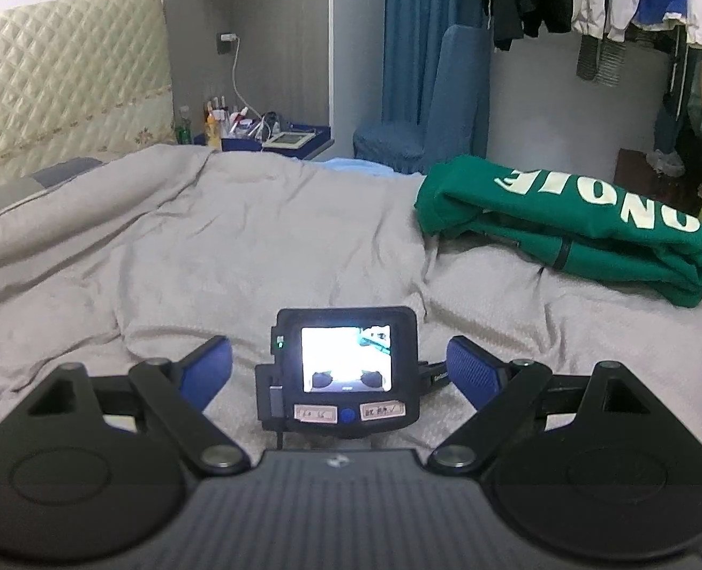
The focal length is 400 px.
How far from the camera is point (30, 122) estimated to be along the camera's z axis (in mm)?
732

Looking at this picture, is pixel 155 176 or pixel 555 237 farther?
pixel 155 176

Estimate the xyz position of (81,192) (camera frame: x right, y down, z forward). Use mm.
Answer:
(-528, -170, 632)

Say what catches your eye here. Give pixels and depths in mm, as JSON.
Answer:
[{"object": "sweatshirt", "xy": [575, 232], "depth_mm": 498}, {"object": "blue chair", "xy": [441, 108], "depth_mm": 1488}, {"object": "quilted headboard", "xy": [29, 98], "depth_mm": 698}]

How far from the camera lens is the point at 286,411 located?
26.7 centimetres

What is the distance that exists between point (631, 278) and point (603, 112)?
6.839 ft

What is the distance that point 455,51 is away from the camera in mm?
1349

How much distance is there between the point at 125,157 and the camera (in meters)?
0.772

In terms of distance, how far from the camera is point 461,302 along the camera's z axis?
0.481m

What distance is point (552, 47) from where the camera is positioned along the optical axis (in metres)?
1.777

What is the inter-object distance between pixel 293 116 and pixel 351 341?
1.565 m

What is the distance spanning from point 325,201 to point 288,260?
0.687 feet

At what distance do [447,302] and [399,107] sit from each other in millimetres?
2100

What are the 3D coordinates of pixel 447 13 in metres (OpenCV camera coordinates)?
(0.569, -1.526, 1.816)

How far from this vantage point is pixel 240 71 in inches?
60.83

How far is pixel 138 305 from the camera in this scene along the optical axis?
0.510 meters

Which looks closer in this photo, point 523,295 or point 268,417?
point 268,417

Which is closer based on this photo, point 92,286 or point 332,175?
point 92,286
